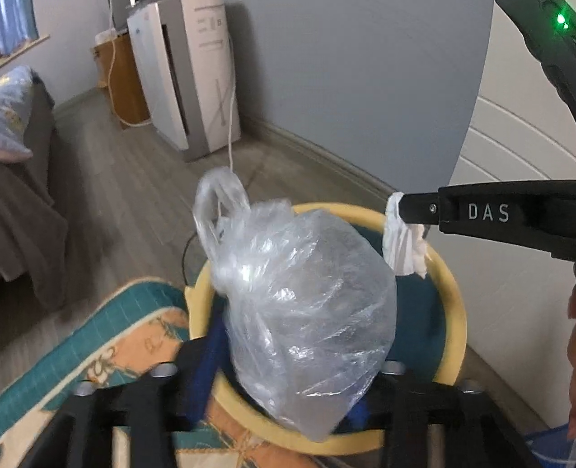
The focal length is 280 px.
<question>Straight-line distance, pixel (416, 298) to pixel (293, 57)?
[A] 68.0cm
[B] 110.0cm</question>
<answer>[A]</answer>
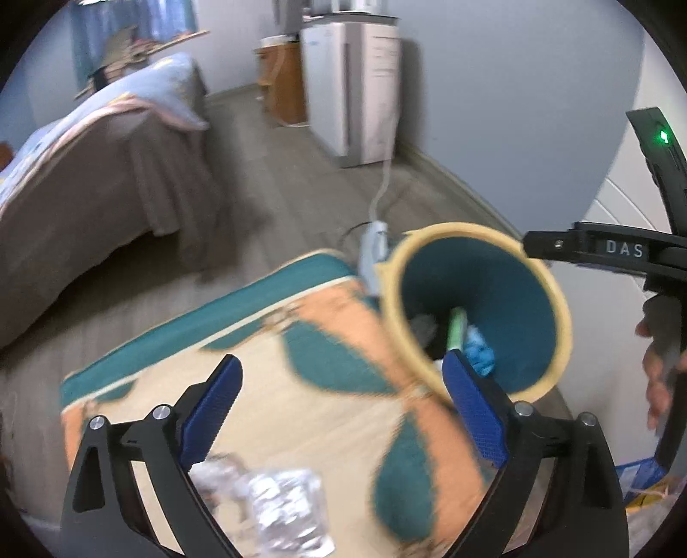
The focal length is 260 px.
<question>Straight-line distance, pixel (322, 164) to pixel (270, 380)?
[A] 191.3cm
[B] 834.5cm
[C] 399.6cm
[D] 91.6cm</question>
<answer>[D]</answer>
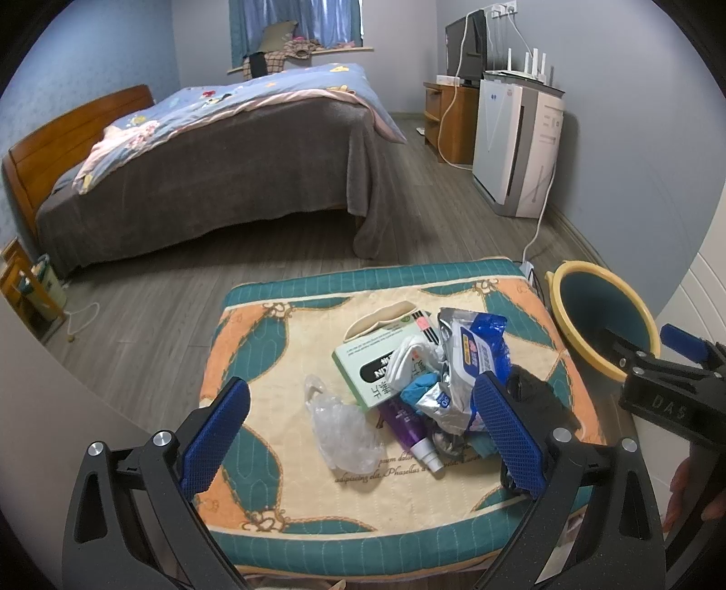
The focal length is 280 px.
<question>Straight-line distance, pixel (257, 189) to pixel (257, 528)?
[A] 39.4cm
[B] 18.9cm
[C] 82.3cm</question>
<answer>[C]</answer>
